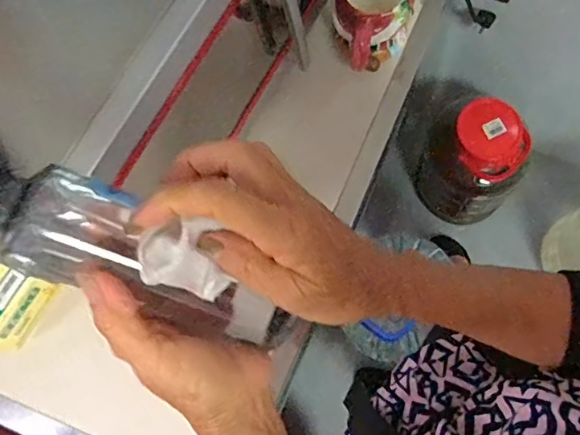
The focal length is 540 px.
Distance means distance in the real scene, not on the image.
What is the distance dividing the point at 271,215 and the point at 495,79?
1.00 meters

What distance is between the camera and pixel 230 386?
29.5cm

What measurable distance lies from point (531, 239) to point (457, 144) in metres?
0.42

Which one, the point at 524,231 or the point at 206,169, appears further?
the point at 524,231

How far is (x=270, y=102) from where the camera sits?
32.31 inches

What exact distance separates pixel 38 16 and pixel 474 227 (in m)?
0.98

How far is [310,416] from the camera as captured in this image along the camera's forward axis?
117.5cm

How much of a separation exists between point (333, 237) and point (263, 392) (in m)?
0.10

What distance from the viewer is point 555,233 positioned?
1.08m

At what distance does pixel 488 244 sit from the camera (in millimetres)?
1263

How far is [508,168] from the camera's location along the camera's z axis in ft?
3.22

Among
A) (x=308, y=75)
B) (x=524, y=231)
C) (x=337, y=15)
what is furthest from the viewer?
(x=524, y=231)

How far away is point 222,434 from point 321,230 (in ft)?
0.40

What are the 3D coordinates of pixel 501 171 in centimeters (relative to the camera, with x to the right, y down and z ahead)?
(41.0, -9.0, 98.2)

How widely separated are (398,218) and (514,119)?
0.42m

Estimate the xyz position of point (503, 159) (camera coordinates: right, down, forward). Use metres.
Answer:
(0.410, -0.113, 0.973)

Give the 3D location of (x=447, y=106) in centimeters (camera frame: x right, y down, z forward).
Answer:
(36.5, -25.8, 119.0)

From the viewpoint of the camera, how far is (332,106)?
830mm

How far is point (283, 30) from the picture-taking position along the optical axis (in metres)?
0.72

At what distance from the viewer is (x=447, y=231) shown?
1.27 meters

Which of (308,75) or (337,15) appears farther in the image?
(308,75)

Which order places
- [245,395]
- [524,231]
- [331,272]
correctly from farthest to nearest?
[524,231]
[245,395]
[331,272]

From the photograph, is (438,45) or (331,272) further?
(438,45)
